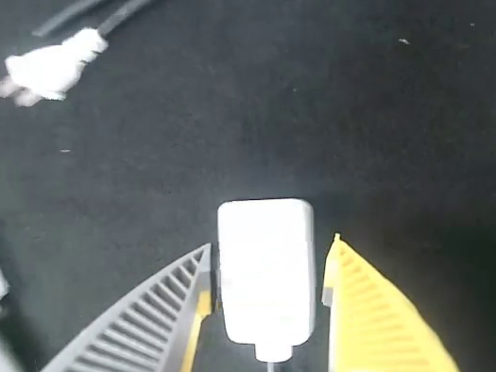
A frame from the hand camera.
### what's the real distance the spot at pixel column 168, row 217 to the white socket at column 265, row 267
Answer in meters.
approx 0.074 meters

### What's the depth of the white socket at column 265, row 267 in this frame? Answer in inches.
Maybe 4.9 inches.

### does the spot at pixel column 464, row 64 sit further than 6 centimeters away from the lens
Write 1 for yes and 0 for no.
1

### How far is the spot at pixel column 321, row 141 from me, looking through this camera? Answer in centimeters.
The camera is 16.2 centimeters from the spot at pixel column 321, row 141.

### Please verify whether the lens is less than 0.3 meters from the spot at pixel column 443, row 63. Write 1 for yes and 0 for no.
1

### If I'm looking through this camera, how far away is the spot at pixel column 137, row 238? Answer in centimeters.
Its depth is about 19.1 centimeters.

